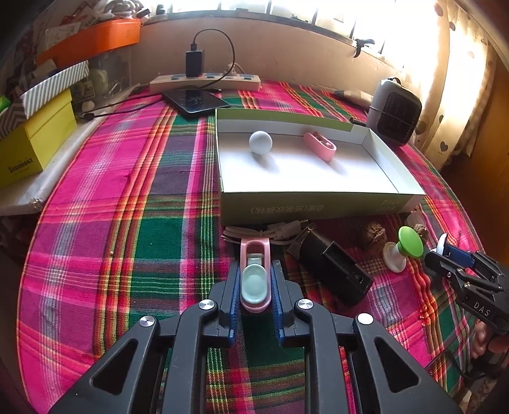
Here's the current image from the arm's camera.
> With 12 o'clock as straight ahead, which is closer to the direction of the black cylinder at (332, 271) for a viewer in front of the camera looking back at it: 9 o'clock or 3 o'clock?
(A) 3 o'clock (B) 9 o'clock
B
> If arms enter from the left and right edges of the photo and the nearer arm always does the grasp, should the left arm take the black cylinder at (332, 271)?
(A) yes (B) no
B
